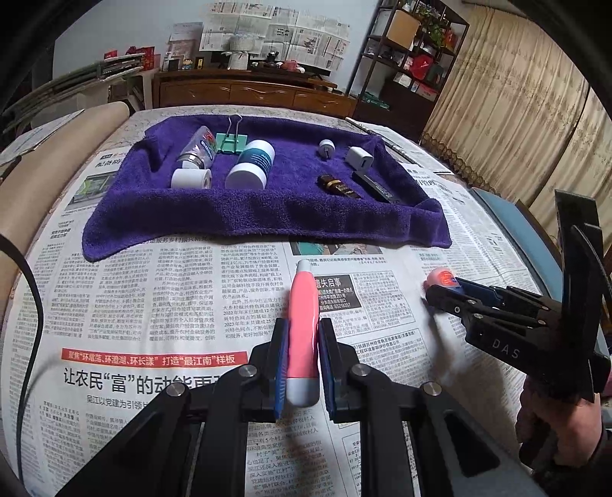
Who's closer to the camera, the spot at pixel (125, 304) or the spot at pixel (414, 291)?
Answer:
spot at pixel (125, 304)
Who's closer to the camera, the spot at pixel (321, 155) or the spot at pixel (269, 190)?
Answer:
spot at pixel (269, 190)
Who's closer to the camera, the spot at pixel (223, 361) or the spot at pixel (334, 112)?
Answer:
spot at pixel (223, 361)
